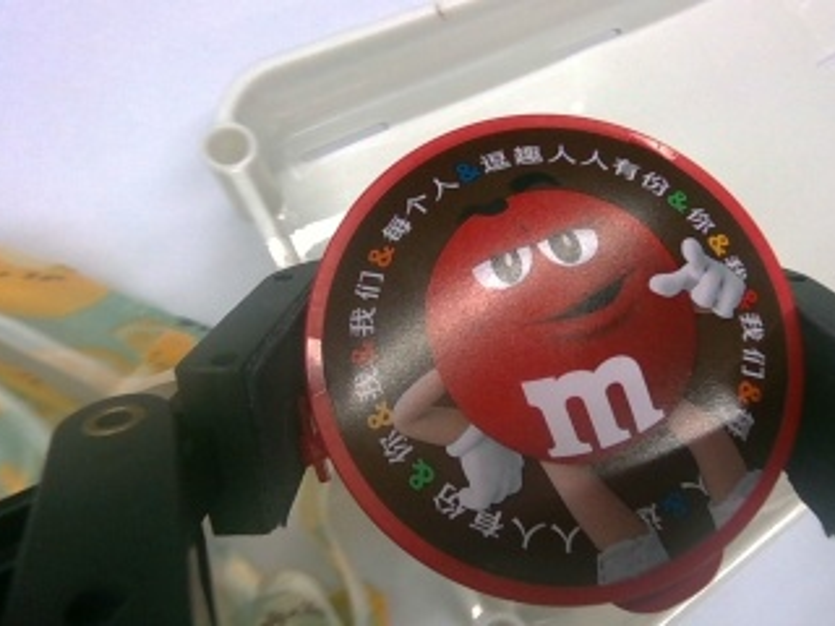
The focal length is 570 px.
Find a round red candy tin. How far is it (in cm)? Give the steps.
Location: (557, 340)
Endpoints: (310, 346), (799, 374)
Span in the image = √((799 − 310)² + (374 − 346)²) = 490 px
Physical span ≈ 6.9 cm
Depth = focal length × physical span ÷ span in the image = 570 × 6.9 ÷ 490 = 8.0 cm
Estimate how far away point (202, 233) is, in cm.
19.8
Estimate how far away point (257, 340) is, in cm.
7.6
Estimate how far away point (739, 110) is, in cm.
25.4
